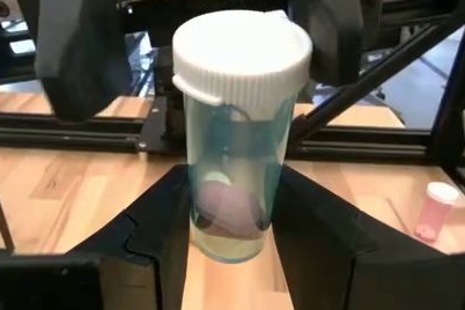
Drawing a vertical line through the white cap at x=242, y=49, how many of the pink bottle at x=442, y=194 and the white cap at x=242, y=49 lie strictly to its left in the picture: none or one? None
If a tool must reach the pink bottle at x=442, y=194 from the side facing the white cap at x=242, y=49, is that left or right, from the camera's view? Left
In a nearest-first ordering of the pink bottle at x=442, y=194 and the white cap at x=242, y=49 by distance from the camera, would placing the white cap at x=242, y=49 second be correct or wrong? Wrong
